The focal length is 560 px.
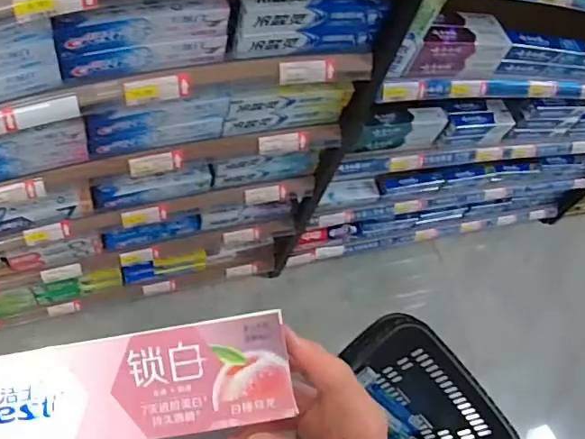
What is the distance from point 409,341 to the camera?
129.9cm

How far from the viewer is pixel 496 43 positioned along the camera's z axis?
97.9 centimetres

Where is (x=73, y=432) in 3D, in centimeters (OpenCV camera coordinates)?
(-11.2, 11.0, 25.6)

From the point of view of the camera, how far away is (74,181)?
3.228 ft

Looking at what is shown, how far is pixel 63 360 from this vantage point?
10.39 inches

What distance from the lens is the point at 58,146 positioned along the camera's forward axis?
2.729 ft

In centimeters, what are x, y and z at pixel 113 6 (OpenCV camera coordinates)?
(-20.9, -28.2, 65.4)

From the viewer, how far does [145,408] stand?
0.867 ft

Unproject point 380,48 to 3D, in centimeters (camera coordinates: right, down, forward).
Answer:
(15.2, -27.9, 87.4)

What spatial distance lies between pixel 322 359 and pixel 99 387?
0.13 meters

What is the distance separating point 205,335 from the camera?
0.28 metres

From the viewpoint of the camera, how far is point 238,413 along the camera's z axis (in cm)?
27.1

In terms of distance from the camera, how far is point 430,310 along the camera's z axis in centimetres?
181.6
